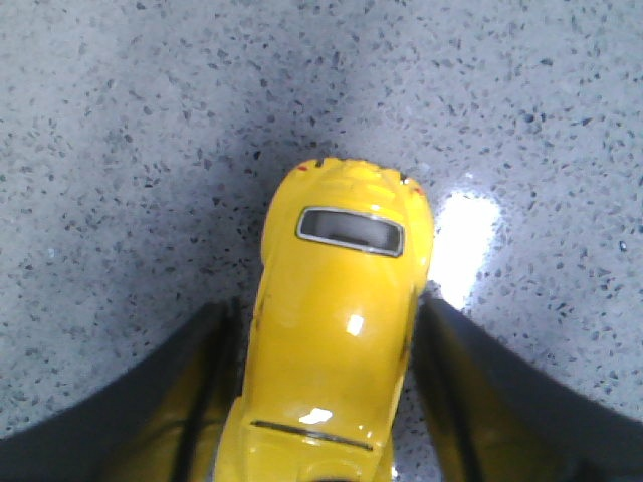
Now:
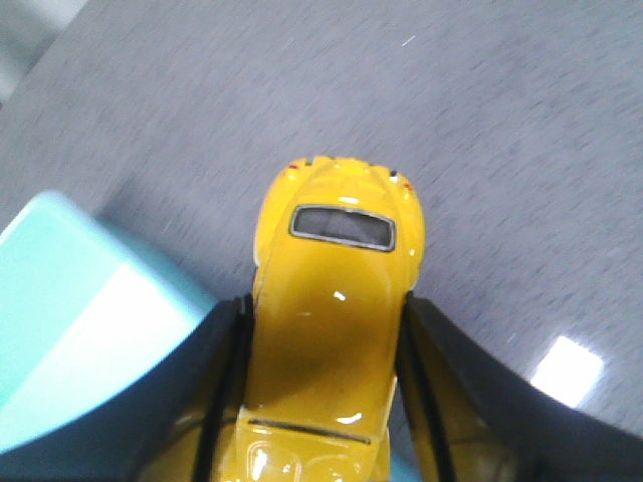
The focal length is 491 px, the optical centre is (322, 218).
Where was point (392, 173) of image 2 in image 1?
moved
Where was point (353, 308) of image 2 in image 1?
moved
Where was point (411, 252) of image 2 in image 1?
moved
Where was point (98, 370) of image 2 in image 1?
out of view
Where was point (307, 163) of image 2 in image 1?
moved
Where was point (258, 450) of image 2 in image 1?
moved
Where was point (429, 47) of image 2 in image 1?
out of view
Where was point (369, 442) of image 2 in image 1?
moved
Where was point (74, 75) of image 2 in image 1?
out of view
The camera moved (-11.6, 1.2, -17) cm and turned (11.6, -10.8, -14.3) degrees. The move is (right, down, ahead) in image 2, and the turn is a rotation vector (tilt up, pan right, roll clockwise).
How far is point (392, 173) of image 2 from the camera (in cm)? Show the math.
Match in image 1: it moved, so can't triangulate
Estimated depth ≈ 14.4 cm
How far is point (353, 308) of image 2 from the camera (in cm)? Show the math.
Match in image 1: it moved, so can't triangulate
Estimated depth ≈ 11.4 cm
